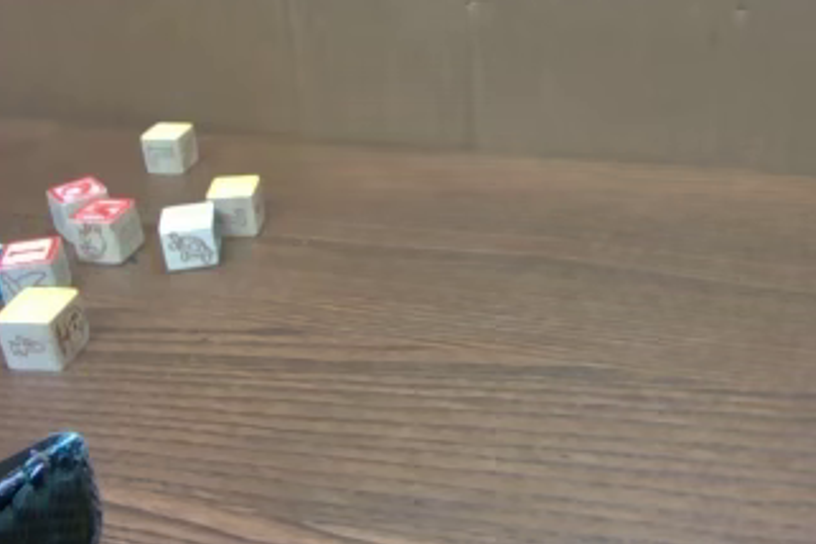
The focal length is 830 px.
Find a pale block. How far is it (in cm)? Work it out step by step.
Pixel: (41, 324)
Edges: (41, 285), (41, 369)
Size in pixels = 369 - 285 = 84 px
Actual size ≈ 4.2 cm
Depth = focal length · actual size / size in pixels = 830 · 4.2 / 84 = 41.5 cm
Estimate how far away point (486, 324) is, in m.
0.442
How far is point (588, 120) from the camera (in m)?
0.622
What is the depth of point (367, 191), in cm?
59.0
